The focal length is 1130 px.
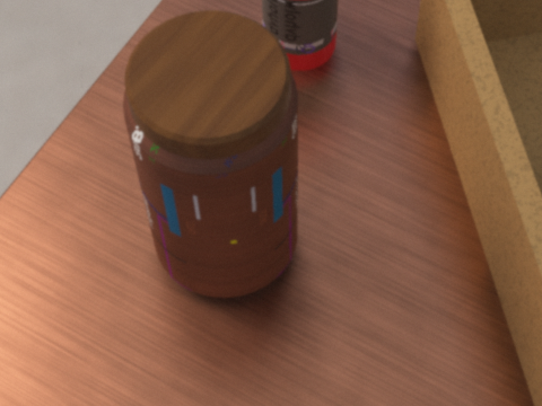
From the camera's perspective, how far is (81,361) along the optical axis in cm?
55.9

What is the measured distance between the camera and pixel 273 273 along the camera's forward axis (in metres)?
0.57

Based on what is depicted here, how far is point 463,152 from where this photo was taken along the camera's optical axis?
1.935ft

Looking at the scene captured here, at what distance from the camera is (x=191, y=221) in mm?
501

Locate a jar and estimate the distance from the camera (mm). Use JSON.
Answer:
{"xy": [216, 149], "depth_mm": 452}

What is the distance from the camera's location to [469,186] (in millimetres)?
591

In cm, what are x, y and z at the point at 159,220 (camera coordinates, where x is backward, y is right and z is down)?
(-52.1, -5.1, 0.8)

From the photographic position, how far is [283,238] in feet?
1.79

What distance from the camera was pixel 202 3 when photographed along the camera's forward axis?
2.195 ft

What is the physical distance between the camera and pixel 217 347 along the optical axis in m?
0.56
